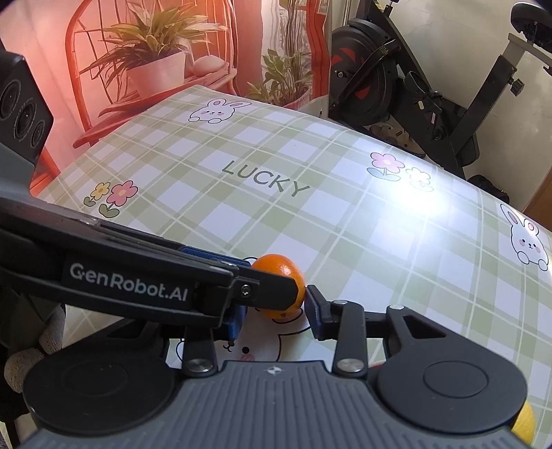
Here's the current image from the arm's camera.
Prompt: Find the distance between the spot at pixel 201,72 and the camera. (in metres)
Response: 0.518 m

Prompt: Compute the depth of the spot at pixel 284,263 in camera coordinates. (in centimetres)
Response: 15.4 cm

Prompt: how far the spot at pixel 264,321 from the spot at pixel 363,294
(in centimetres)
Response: 7.1 cm

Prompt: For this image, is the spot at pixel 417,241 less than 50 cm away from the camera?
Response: Yes

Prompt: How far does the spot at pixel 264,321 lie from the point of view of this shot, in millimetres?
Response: 164 mm

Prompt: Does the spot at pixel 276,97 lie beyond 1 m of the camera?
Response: No

